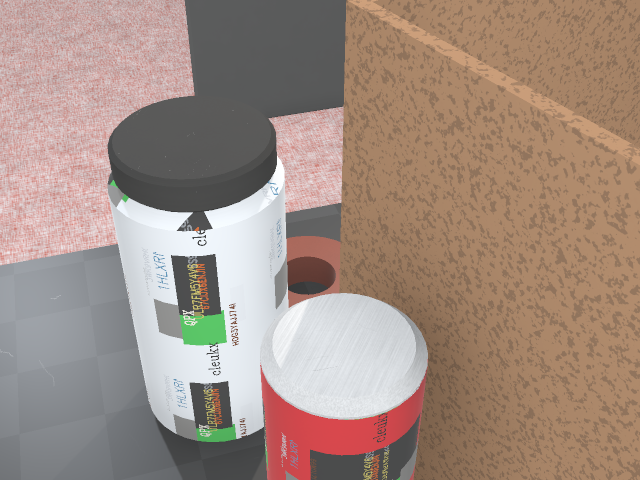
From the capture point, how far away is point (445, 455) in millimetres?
301

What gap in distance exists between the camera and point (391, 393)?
0.242 meters

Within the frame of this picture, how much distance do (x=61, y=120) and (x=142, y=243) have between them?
6.952 feet

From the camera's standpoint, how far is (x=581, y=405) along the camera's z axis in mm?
226

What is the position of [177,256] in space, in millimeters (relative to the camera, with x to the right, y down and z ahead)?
(-54, 6, 312)

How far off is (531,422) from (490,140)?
0.293 feet

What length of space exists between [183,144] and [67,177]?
1.869 meters

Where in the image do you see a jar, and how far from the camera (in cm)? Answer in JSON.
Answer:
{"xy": [201, 256], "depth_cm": 31.2}

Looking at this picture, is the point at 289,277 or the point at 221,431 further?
the point at 289,277

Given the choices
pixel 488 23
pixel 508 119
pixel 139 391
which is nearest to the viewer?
pixel 508 119

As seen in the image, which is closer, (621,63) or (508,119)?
(508,119)

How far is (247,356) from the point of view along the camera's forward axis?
35.4cm

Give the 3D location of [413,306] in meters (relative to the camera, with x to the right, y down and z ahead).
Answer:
(0.032, 0.023, 0.282)

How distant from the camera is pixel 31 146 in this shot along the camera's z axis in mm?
2195

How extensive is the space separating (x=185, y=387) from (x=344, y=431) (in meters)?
0.136

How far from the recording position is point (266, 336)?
0.860ft

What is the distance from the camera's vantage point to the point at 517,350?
24.1cm

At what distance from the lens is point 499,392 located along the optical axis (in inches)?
10.12
